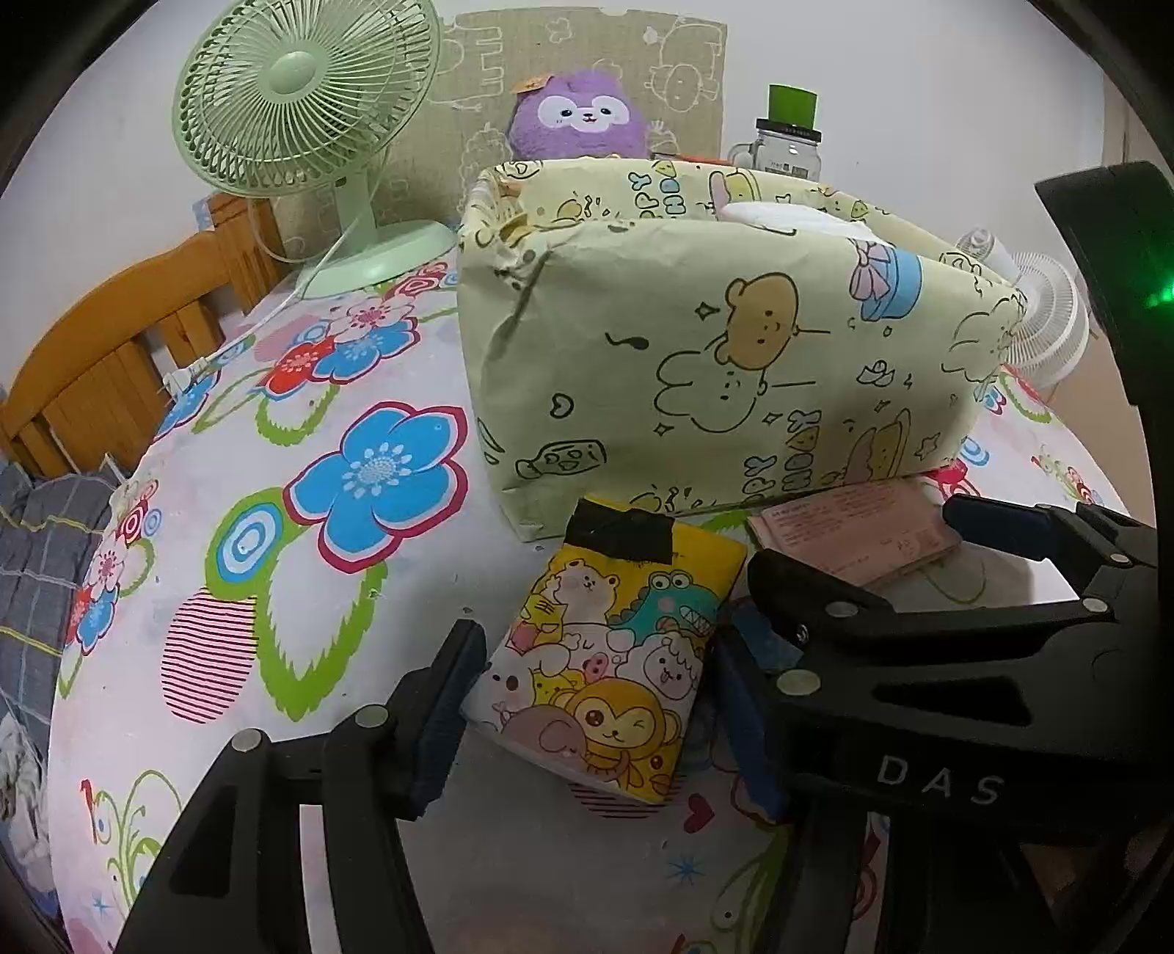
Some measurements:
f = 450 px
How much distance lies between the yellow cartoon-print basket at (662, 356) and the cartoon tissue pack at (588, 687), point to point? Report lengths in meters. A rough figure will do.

Approximately 0.07 m

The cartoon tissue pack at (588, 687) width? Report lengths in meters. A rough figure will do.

Approximately 0.05 m

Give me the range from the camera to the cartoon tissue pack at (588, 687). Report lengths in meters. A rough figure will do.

Approximately 0.10 m

